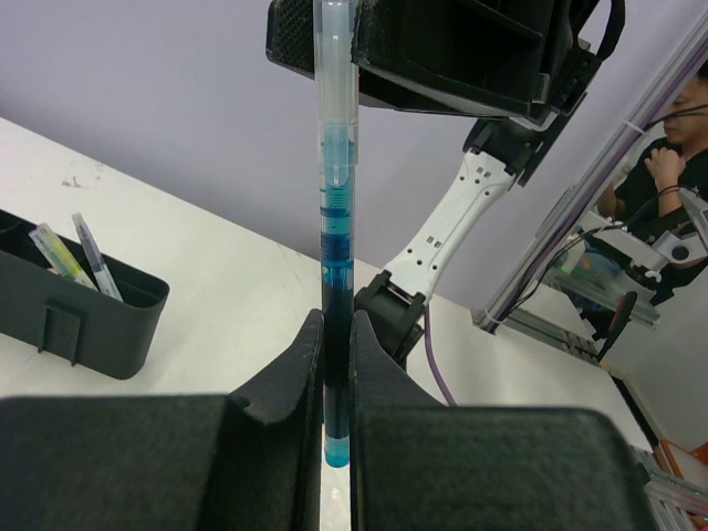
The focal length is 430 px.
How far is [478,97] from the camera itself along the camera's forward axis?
125 millimetres

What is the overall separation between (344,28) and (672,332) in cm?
310.4

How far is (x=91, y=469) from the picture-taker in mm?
31

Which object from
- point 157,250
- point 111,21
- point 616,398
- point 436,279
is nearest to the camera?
point 436,279

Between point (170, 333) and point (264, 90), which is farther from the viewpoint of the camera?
point (264, 90)

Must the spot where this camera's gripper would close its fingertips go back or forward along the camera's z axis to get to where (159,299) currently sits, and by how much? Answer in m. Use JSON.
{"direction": "forward", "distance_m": 0.278}

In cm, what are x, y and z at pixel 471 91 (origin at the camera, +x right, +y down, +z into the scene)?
(3.2, -5.1, 12.2)

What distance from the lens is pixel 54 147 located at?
70.6 cm

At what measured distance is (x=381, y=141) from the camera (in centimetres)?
72.0

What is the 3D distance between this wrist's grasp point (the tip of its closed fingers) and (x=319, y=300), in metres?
0.54

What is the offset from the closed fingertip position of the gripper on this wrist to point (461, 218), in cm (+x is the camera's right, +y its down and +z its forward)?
(12.4, -8.2, 34.5)

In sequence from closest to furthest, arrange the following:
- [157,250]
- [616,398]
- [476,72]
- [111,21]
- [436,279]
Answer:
[476,72]
[436,279]
[157,250]
[111,21]
[616,398]

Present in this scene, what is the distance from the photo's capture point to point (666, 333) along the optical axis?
257.1cm

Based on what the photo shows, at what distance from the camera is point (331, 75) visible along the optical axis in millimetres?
105

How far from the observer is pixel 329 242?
0.397 feet

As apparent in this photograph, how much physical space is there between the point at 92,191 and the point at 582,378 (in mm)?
927

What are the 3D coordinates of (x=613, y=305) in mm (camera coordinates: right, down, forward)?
(733, 108, 1241)

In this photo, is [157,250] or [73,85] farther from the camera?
[73,85]

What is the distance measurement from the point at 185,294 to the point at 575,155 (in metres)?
0.63

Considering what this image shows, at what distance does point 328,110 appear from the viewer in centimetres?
10.8

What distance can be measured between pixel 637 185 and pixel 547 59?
168.8cm

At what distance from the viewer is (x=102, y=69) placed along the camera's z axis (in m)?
0.71

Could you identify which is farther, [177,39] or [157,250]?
[177,39]

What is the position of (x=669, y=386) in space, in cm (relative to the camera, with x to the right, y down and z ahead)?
(177.1, 67.5, 244.2)

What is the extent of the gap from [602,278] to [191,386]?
4.167 ft

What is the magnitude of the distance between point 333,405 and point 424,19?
0.363 ft

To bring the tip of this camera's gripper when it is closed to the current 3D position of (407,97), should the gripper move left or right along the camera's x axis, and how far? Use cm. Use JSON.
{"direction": "right", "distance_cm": 2.6}
